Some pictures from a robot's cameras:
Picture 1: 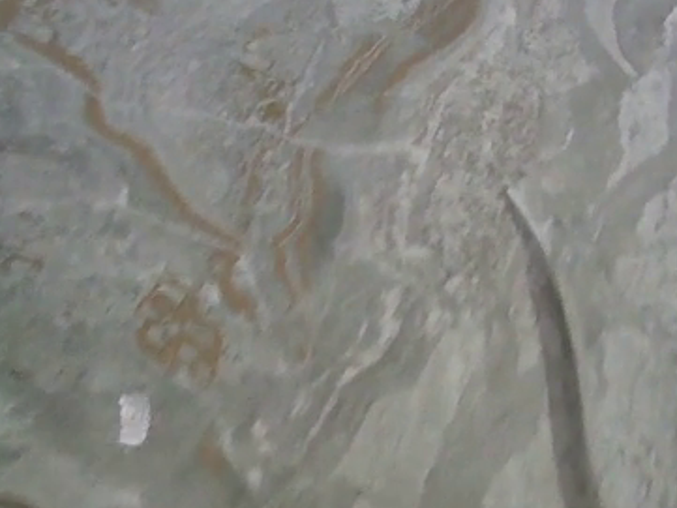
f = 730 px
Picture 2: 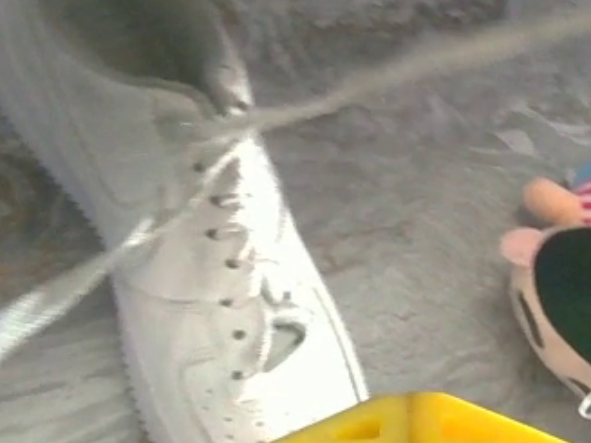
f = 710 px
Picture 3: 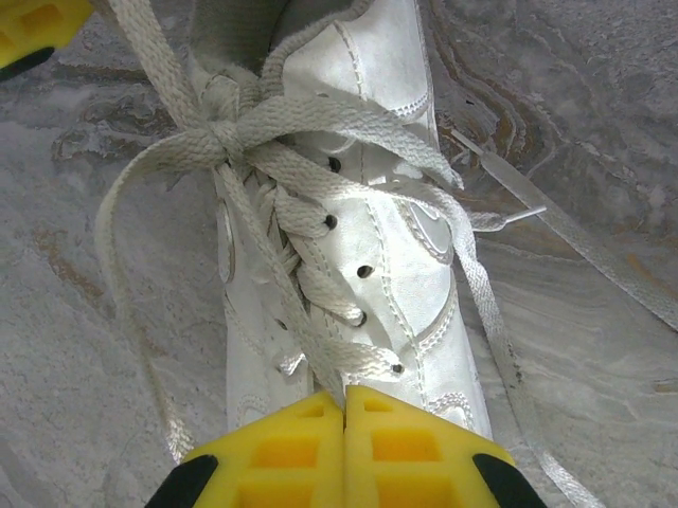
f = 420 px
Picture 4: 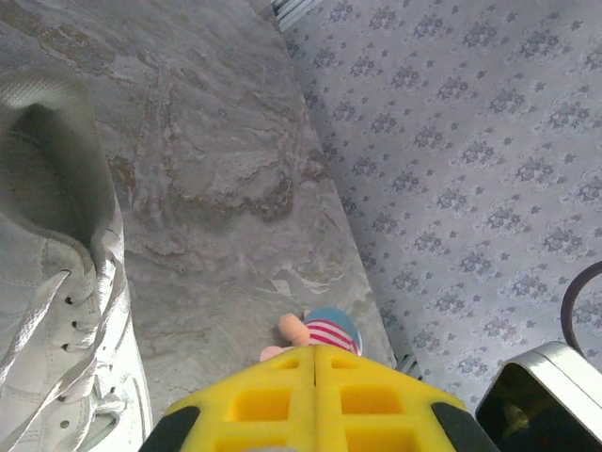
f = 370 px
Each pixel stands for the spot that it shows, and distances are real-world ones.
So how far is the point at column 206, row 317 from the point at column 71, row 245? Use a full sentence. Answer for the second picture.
The distance of the point at column 206, row 317 from the point at column 71, row 245 is about 90 millimetres.
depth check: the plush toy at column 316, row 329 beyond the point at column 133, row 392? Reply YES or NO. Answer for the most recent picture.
YES
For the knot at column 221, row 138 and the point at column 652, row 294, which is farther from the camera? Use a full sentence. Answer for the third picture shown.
Measured from the camera, the farther of the knot at column 221, row 138 and the point at column 652, row 294 is the point at column 652, row 294.
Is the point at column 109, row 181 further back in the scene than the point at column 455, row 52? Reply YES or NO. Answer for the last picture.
NO
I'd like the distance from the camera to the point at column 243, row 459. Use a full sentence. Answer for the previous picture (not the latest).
The camera depth at the point at column 243, row 459 is 64 millimetres.
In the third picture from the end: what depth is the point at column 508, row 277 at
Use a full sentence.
In camera coordinates, the point at column 508, row 277 has a depth of 433 millimetres.
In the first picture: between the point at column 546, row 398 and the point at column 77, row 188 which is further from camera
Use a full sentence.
When the point at column 546, row 398 and the point at column 77, row 188 are compared by camera distance, the farther is the point at column 77, row 188.
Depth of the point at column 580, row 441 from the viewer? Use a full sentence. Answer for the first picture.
From the lens, the point at column 580, row 441 is about 139 millimetres away.
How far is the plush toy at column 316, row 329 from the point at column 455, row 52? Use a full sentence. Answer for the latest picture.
The estimated distance from the point at column 455, row 52 to the plush toy at column 316, row 329 is 503 millimetres.
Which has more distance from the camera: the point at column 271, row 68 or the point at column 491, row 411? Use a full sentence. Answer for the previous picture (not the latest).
Of the point at column 491, row 411 and the point at column 271, row 68, the camera is farther from the point at column 491, row 411.
